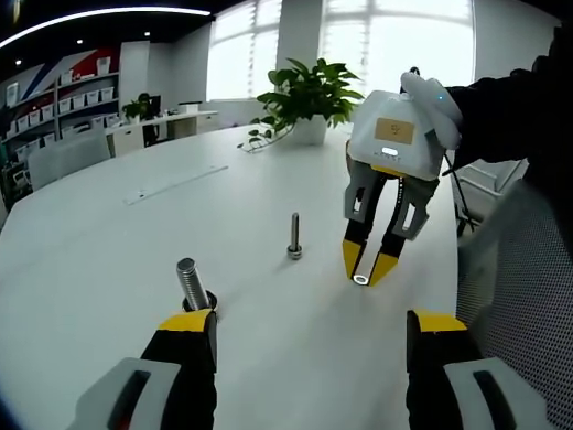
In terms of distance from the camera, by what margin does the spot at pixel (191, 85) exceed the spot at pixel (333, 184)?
352 cm.
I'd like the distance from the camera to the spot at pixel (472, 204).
113 cm.
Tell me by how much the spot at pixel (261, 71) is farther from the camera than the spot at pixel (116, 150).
86 cm.
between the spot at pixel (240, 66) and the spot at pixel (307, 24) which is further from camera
The spot at pixel (240, 66).
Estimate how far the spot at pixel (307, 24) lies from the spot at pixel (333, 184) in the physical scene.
290 cm.
